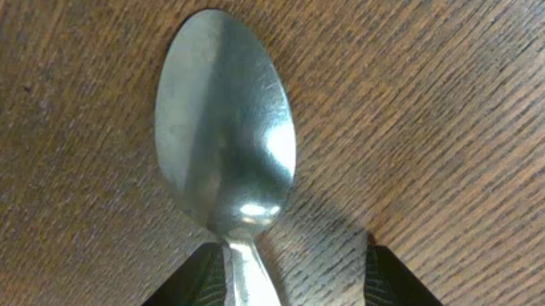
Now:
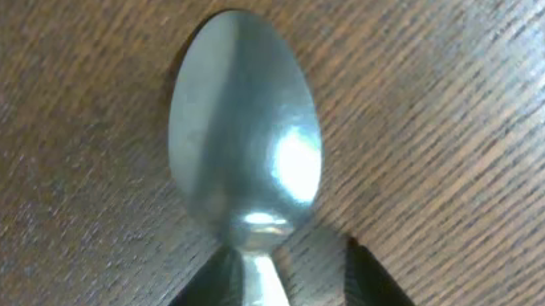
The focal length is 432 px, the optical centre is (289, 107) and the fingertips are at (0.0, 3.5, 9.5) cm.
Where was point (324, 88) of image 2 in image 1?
[409, 50]
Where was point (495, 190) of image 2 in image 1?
out of view
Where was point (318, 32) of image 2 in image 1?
out of view
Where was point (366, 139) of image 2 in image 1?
[451, 105]
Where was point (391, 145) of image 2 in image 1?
[478, 111]
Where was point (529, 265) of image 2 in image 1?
out of view
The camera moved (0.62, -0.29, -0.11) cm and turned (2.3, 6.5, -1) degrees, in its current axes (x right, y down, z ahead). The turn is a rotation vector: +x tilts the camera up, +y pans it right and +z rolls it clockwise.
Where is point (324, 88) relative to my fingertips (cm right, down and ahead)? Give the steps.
In image 1: (409, 50)
Lens distortion: small
With the camera's turn undone = (409, 50) rotated by (-2.3, -6.5, 1) degrees = (358, 70)
Shift in x = 358 - 324 = 34 px
Pixels from centre = 358 - 289 = 69 px
Depth = (focal length * move right - pixels from centre * move ahead) / shift = (432 * 0.62 - 69 * (-0.11)) / 34 = (267.84 - (-7.59)) / 34 = 275.43 / 34 = 8.1 cm
Right of the camera = (x - centre x) * depth / focal length = (324 - 289) * 8.1 / 432 = 0.7 cm
Down from the camera = (y - centre y) * depth / focal length = (88 - 107) * 8.1 / 432 = -0.4 cm
Offset = (right, down, depth) - fingertips = (0.7, -0.4, 8.1) - (0.0, 3.5, 9.5) = (0.7, -3.9, -1.4) cm
Would closing now pinch that exact spot? no
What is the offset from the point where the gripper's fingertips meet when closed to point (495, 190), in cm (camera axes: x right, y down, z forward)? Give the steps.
In image 1: out of view, so can't triangulate
Depth by eye ≈ 9.0 cm
Right of the camera = (x - centre x) * depth / focal length = (495 - 289) * 9.0 / 432 = 4.3 cm
Down from the camera = (y - centre y) * depth / focal length = (190 - 107) * 9.0 / 432 = 1.7 cm
Offset = (right, down, depth) - fingertips = (4.3, 1.7, 9.0) - (0.0, 3.5, 9.5) = (4.3, -1.8, -0.5) cm
Would closing now pinch that exact spot? no
